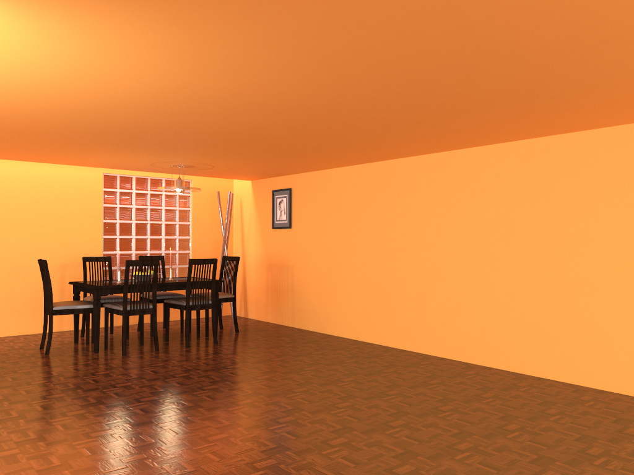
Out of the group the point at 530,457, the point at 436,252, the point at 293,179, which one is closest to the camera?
the point at 530,457

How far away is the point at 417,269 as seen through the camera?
4779mm

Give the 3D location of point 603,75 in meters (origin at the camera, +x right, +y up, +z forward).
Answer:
(1.28, 0.73, 2.46)

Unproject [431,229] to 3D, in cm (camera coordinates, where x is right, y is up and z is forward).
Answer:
(98, 7, 466)

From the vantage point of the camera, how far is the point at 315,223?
5861 millimetres

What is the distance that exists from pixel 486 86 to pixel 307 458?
1.93m

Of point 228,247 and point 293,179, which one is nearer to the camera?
point 293,179

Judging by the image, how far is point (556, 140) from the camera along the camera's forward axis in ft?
12.6

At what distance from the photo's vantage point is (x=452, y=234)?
14.8ft

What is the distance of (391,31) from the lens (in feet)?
6.43

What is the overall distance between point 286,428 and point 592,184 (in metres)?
2.53

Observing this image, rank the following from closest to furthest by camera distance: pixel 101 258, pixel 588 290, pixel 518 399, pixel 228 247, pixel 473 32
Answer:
1. pixel 473 32
2. pixel 518 399
3. pixel 588 290
4. pixel 101 258
5. pixel 228 247

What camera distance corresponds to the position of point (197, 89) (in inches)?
107

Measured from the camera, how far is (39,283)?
18.6 feet

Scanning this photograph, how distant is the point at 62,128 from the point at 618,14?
10.7 ft

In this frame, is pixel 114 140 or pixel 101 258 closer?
pixel 114 140

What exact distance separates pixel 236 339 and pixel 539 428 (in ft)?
10.5

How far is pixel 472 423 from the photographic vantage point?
2917mm

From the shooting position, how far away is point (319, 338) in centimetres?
547

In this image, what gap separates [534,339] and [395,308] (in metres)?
1.33

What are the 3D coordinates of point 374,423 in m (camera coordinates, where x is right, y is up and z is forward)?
(0.31, -0.99, 2.90)

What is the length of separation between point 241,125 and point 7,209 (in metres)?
3.29
